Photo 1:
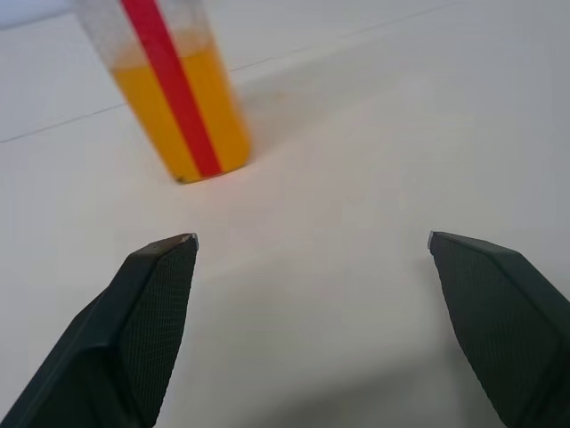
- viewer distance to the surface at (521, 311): 65mm
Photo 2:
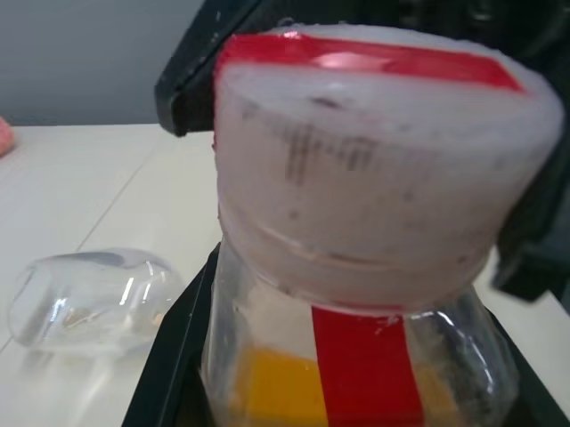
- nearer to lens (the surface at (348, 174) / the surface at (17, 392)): the surface at (348, 174)
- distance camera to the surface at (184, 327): 65mm
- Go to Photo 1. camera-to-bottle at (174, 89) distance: 144mm
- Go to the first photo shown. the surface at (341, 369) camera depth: 94mm
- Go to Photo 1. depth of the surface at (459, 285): 85mm
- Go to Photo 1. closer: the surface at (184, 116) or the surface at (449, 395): the surface at (449, 395)
